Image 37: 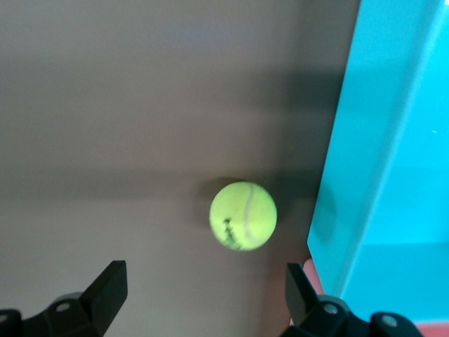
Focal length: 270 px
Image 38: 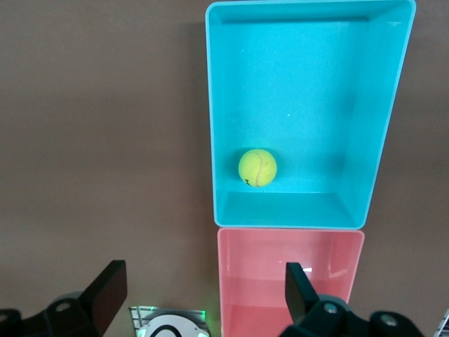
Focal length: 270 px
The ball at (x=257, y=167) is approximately 6 cm in width.
